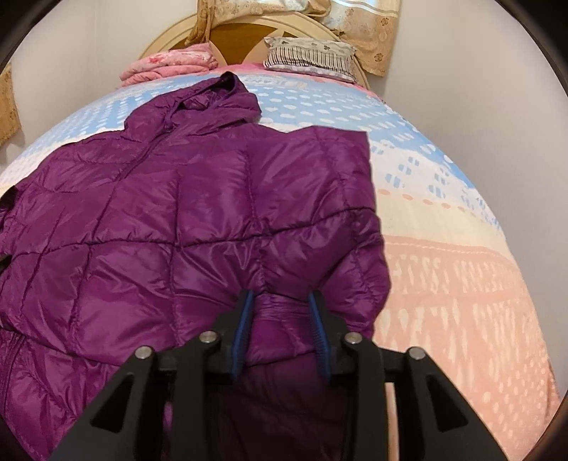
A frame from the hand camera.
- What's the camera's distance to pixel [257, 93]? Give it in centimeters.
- Roughly 45.0 cm.
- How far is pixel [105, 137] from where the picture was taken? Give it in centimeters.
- Roughly 21.0 cm.
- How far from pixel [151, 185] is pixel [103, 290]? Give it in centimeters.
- Roughly 9.2 cm.
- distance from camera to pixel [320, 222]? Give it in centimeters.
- Roughly 12.0 cm.
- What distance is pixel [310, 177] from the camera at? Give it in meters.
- Roughly 0.134 m.
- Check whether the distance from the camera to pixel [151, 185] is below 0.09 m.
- No.
